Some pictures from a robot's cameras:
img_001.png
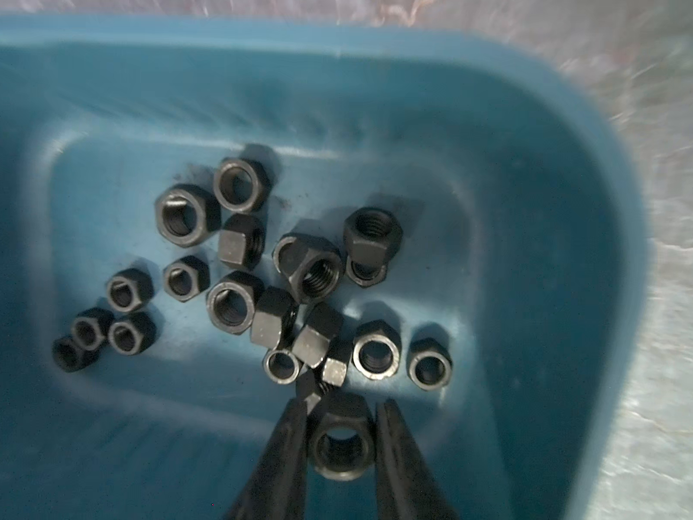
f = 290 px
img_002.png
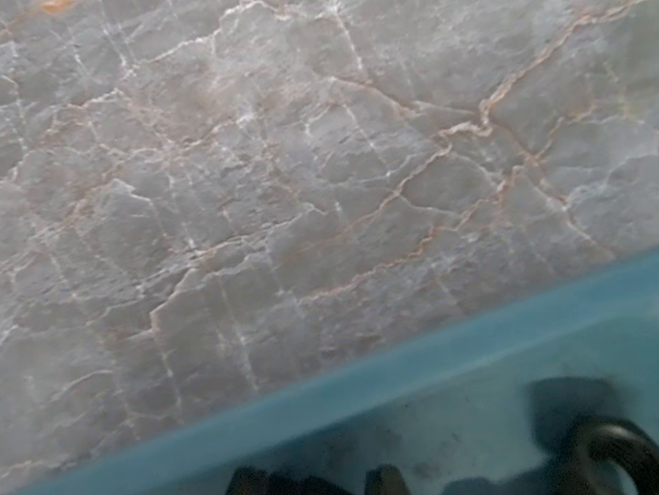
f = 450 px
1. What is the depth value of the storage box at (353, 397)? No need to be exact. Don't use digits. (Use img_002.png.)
six centimetres
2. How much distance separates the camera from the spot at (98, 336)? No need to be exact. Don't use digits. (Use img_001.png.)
fourteen centimetres
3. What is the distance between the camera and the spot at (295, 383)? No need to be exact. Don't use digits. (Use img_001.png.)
fifteen centimetres
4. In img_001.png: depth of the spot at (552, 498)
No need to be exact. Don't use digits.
eight centimetres
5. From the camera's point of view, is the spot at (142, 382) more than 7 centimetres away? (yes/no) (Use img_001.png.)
yes
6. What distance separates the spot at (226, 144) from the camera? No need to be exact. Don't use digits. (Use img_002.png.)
thirteen centimetres
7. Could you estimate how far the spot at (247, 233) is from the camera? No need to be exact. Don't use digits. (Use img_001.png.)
twelve centimetres
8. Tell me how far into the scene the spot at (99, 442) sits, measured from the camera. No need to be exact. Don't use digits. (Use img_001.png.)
fourteen centimetres
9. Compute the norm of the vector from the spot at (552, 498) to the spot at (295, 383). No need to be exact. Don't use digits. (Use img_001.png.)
ten centimetres
